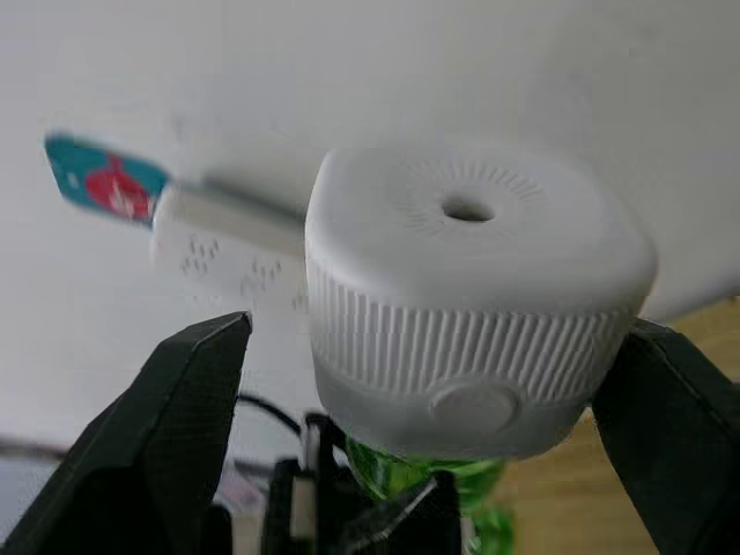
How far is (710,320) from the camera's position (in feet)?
0.983

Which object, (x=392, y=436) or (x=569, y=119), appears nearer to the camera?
(x=392, y=436)

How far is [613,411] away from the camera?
3.24 inches

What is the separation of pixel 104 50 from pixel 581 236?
259mm

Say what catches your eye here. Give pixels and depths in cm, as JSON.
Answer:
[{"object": "heater", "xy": [468, 311], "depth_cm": 6.6}]

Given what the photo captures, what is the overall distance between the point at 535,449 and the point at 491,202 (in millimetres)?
46

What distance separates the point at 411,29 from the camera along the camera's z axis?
20.5 centimetres

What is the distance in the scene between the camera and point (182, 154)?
275mm

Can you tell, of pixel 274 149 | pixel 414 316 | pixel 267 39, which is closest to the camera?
pixel 414 316

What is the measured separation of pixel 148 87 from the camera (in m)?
0.246

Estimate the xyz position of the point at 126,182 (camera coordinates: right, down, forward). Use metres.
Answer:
(-0.155, -0.060, 0.288)

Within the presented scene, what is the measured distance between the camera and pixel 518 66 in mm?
213

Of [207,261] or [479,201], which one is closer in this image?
[479,201]

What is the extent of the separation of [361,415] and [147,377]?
0.115ft

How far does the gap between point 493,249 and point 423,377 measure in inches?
0.90

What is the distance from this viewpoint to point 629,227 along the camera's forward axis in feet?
0.252

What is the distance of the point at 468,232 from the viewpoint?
0.074 metres

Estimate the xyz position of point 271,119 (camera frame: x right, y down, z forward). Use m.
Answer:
(-0.055, -0.089, 0.257)
